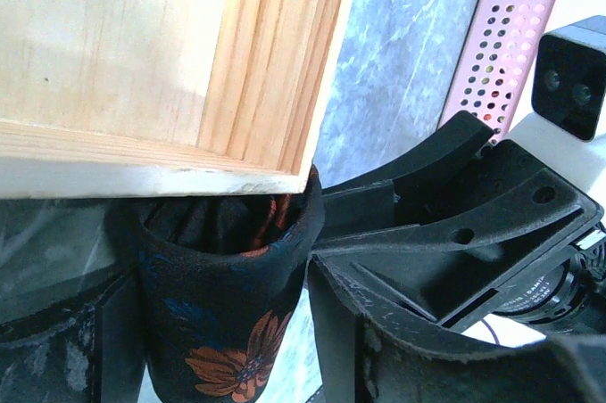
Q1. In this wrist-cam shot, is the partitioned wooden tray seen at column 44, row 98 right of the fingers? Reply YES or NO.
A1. NO

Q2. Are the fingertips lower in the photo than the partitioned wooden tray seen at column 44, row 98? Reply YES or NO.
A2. YES

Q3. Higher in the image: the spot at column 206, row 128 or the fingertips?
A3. the spot at column 206, row 128

